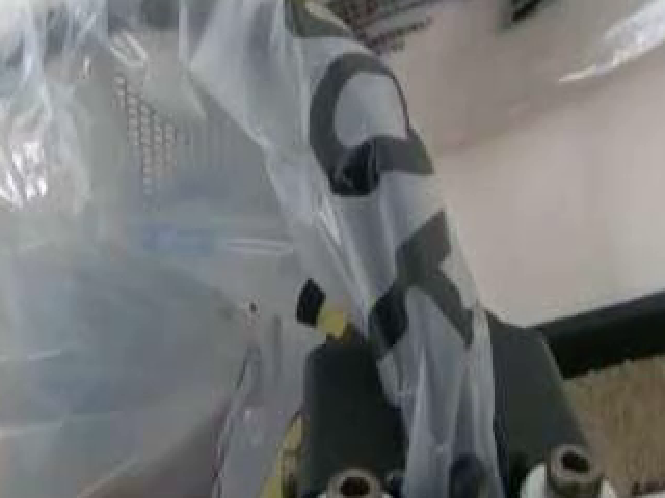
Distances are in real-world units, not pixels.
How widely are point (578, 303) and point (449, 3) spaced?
0.762 ft

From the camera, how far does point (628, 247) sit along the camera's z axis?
476 millimetres

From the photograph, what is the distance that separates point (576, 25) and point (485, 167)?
103mm

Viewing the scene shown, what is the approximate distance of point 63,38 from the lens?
15.7 centimetres

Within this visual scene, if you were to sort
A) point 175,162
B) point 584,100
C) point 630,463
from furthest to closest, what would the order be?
point 630,463
point 584,100
point 175,162

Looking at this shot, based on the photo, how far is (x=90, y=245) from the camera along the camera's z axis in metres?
0.176

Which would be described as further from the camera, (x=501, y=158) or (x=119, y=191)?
(x=501, y=158)

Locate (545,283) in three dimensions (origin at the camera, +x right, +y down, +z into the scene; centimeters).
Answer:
(16.0, 2.0, 50.9)

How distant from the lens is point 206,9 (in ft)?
0.436

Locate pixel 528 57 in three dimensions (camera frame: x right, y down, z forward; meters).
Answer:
(0.109, -0.079, 0.382)

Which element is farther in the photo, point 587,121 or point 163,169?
point 587,121

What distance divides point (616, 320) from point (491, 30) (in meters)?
0.230

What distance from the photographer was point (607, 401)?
1.736ft

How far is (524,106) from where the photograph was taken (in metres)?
0.411

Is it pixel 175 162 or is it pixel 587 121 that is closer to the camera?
pixel 175 162

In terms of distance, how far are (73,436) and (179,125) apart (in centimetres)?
8.4

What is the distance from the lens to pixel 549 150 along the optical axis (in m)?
0.439

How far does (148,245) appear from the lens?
0.570 feet

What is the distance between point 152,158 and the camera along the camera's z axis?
0.527ft

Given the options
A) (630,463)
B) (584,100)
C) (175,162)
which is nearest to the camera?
(175,162)

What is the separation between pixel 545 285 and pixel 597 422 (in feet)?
0.314

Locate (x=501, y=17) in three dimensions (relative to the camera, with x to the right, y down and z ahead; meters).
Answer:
(0.090, -0.092, 0.369)

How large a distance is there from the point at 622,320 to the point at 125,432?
422mm
